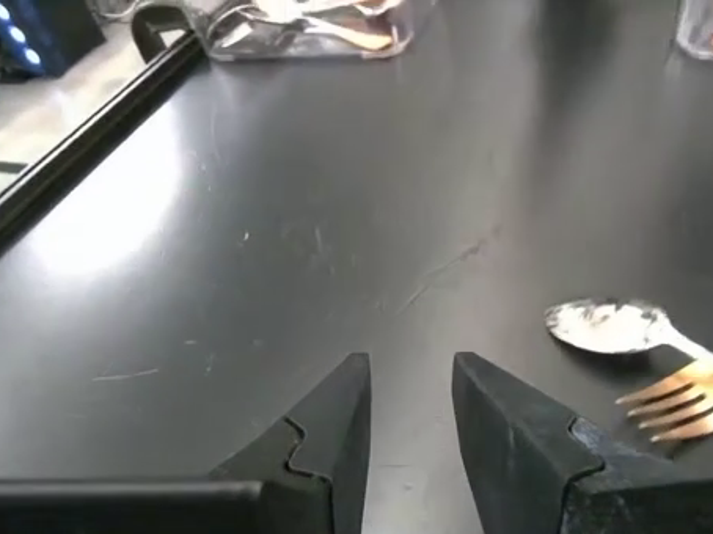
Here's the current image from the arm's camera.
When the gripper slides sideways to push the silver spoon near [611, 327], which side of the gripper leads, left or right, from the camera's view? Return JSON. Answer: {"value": "right"}
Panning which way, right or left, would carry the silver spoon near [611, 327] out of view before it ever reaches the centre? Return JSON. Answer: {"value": "left"}
